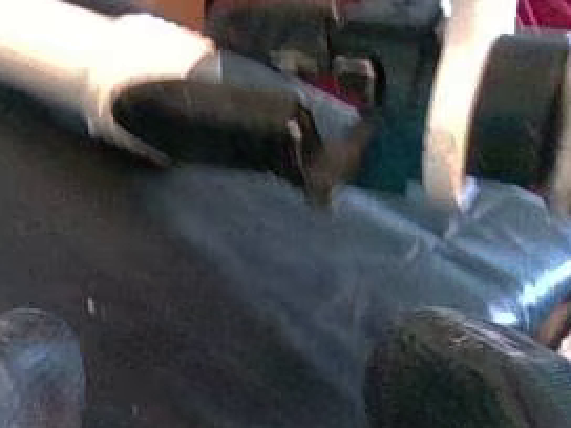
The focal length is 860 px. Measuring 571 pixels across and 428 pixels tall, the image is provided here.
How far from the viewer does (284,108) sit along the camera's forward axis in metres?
0.28

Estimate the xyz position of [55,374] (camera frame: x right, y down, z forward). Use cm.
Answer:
(-2.5, 1.8, 9.1)

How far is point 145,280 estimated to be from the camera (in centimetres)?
25.9

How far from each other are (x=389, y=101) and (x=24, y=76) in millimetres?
138

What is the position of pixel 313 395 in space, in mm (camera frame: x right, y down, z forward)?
(8, 51, 242)

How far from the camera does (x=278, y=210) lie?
31.4 cm

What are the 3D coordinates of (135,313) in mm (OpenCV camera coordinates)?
(-44, 29, 245)

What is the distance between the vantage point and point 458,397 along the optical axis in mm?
85

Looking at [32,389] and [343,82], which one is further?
[343,82]

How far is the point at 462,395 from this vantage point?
3.31 inches

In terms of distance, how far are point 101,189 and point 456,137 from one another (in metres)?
0.12

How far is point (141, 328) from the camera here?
0.24 m

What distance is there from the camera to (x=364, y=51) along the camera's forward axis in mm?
289

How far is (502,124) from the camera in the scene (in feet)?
0.89

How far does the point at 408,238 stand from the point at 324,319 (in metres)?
0.07

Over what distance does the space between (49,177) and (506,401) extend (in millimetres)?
238

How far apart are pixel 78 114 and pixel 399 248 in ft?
0.43

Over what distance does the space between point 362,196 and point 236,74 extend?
74mm

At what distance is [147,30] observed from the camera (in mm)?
316

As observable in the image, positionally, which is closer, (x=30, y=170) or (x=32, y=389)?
(x=32, y=389)
